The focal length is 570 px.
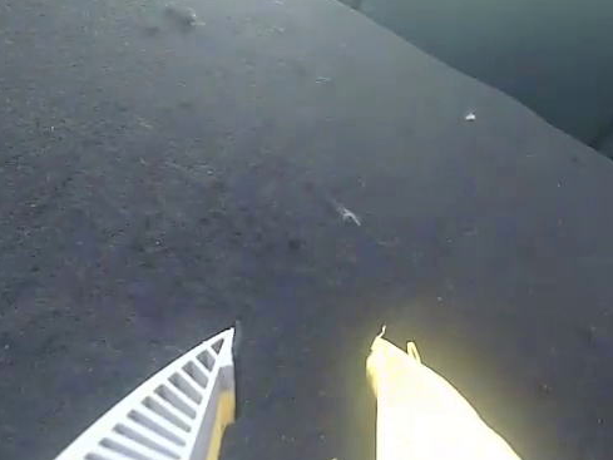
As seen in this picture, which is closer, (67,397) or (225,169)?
(67,397)

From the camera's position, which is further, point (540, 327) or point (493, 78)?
point (493, 78)

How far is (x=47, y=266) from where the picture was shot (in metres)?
0.221

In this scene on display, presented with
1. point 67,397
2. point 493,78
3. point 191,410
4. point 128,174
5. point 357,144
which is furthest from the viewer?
point 493,78

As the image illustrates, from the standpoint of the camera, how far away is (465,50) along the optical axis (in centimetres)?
78.6

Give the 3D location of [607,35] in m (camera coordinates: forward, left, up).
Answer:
(0.715, -0.370, 0.238)

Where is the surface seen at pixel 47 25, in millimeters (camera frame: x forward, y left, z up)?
(326, 147, 115)

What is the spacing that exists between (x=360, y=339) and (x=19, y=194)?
15.6 centimetres

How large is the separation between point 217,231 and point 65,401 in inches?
3.86

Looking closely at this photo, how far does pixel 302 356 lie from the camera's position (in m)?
0.225

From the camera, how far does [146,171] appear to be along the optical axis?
270mm

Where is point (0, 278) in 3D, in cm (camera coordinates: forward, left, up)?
(21.1, 11.4, -1.8)

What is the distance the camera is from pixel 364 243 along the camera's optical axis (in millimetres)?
278

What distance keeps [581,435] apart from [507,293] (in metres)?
0.072

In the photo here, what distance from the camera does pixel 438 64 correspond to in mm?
427

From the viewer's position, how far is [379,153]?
332mm

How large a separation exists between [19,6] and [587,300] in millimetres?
353

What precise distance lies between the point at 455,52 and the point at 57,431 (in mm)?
741

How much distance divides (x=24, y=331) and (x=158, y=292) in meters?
0.050

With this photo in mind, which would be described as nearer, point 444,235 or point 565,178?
point 444,235

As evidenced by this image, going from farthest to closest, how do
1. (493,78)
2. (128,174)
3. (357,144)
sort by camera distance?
(493,78), (357,144), (128,174)

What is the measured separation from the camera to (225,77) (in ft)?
1.118

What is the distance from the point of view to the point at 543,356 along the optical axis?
26.1 centimetres
